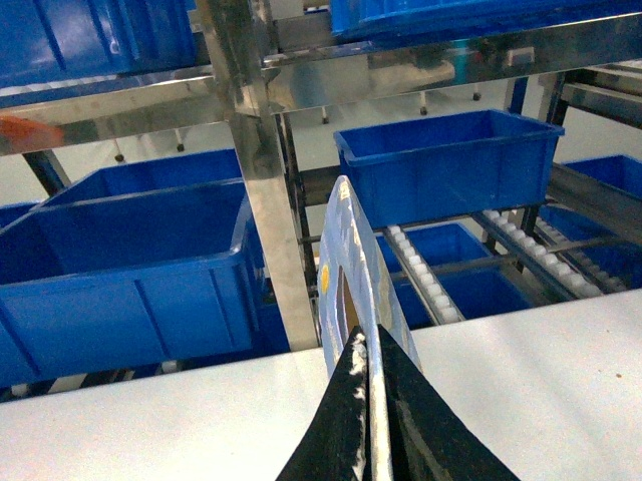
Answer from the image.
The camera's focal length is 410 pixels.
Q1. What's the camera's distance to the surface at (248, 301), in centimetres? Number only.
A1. 57.6

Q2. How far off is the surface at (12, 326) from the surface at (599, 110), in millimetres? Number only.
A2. 1229

